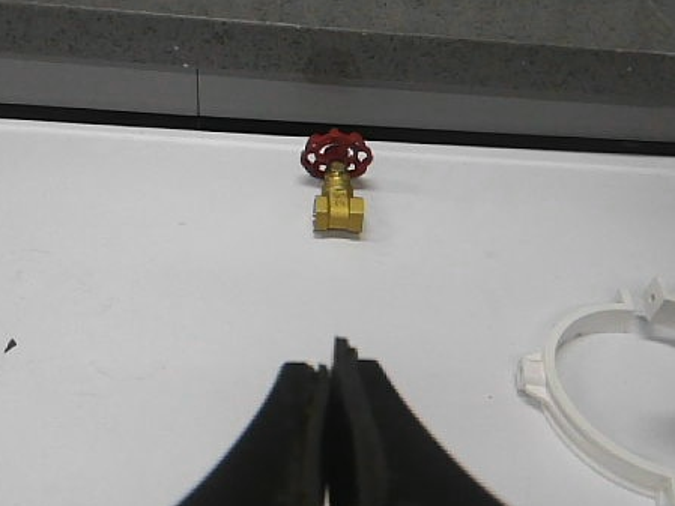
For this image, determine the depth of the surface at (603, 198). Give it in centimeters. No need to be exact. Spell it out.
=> Fifty-seven centimetres
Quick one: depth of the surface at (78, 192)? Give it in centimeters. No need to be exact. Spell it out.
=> Fifty-two centimetres
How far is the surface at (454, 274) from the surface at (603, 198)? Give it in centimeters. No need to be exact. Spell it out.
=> Sixteen centimetres
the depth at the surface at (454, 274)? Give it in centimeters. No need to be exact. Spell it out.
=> Forty-nine centimetres
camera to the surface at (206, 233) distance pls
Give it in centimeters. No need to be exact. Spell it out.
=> Fifty centimetres
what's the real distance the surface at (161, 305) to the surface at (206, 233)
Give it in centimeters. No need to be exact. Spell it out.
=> Seven centimetres
